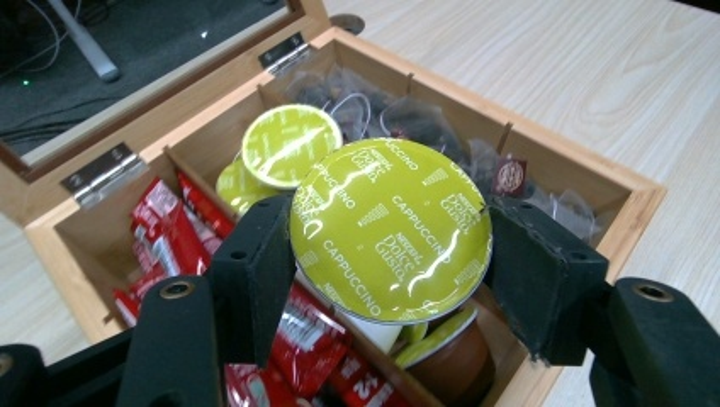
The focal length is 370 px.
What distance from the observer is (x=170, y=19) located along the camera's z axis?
65.96 inches

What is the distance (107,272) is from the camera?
20.9 cm

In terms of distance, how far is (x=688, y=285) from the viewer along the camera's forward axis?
0.225m

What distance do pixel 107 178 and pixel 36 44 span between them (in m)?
2.039

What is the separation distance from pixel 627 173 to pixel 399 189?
152 millimetres

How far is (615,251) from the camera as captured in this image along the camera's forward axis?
160 mm

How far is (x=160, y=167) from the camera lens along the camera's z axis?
0.214m

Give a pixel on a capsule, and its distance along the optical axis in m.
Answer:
(391, 231), 0.086 m

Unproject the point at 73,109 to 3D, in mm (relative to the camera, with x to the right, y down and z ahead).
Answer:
(-1070, -354, 1365)

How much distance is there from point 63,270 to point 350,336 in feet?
0.458

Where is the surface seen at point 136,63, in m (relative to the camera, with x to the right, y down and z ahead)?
(-0.916, -0.576, 1.498)

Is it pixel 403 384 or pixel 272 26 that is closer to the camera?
pixel 403 384

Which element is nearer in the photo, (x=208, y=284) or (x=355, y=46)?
(x=208, y=284)

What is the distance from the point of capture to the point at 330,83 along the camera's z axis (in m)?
0.260

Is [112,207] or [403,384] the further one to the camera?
[112,207]

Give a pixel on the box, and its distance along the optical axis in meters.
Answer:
(634,199), 0.174 meters

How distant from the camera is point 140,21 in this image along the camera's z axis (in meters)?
1.679

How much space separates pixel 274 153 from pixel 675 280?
25.4 cm

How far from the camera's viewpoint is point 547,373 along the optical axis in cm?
13.5
